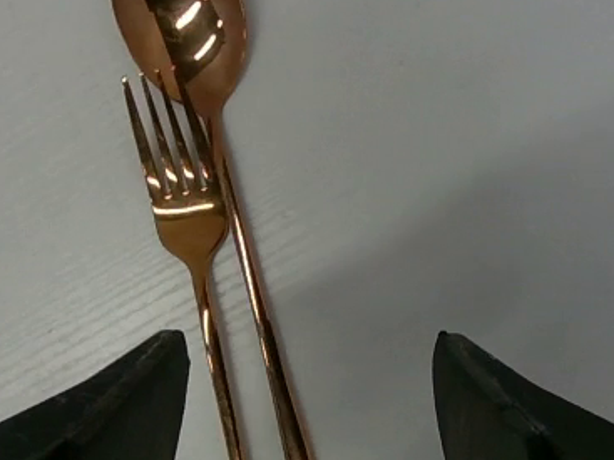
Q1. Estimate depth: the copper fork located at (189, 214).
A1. ~20.9 centimetres

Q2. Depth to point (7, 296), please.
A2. ~21.7 centimetres

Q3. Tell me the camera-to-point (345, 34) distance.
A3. ~21.5 centimetres

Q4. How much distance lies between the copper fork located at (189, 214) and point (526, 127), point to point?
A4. ~11.0 centimetres

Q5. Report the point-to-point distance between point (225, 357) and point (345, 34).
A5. ~11.1 centimetres

